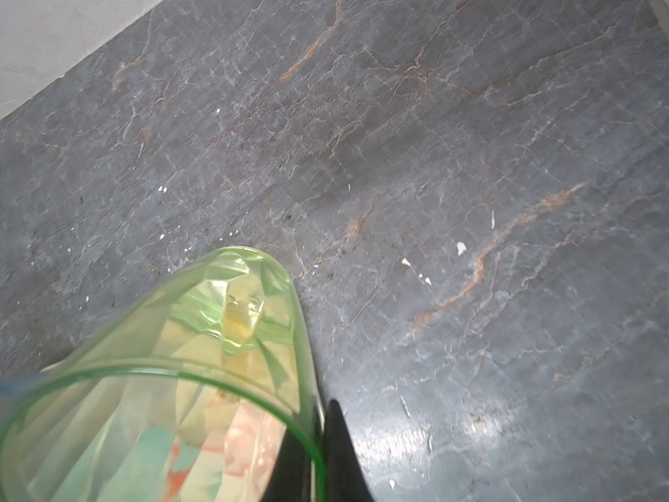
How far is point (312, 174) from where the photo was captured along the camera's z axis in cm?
28.5

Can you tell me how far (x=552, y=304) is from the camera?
0.24 metres

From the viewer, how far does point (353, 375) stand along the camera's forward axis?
0.27 metres

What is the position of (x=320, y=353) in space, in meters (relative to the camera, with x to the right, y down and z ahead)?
(-0.015, 0.094, 0.276)

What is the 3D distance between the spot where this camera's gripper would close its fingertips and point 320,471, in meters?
0.02

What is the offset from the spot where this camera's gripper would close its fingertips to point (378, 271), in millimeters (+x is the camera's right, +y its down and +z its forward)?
(46, -33, 173)

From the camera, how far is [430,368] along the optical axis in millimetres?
254

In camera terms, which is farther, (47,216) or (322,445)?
(47,216)

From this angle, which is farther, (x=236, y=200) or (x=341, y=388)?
(x=236, y=200)

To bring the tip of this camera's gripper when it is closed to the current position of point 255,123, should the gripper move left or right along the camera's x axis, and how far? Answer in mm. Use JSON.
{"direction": "left", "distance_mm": 80}

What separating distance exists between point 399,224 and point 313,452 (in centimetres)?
21.4

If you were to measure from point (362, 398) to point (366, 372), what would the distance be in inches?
0.92

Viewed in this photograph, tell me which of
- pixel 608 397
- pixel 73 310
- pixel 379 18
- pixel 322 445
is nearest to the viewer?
pixel 322 445

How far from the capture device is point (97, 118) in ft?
1.16

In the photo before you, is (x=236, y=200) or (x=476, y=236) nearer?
(x=476, y=236)

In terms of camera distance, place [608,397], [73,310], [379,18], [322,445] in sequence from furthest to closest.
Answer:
[73,310] → [379,18] → [608,397] → [322,445]

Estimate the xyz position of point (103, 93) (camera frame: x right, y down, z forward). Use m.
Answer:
(-0.302, -0.193, 0.351)

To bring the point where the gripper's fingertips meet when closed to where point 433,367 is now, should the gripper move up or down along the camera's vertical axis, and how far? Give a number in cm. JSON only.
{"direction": "down", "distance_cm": 4.6}

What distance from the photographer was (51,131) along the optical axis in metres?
0.37

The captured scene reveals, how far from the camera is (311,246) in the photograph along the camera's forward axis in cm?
28.2

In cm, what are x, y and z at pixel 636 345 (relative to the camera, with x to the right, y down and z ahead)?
(22.5, 6.6, 22.4)

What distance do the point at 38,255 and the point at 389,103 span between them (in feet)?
1.62

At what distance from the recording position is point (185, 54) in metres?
0.33

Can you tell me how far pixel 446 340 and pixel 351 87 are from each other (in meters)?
0.24

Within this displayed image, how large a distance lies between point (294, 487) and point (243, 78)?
348mm

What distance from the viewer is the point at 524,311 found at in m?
0.24

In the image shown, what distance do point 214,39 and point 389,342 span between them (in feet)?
1.20
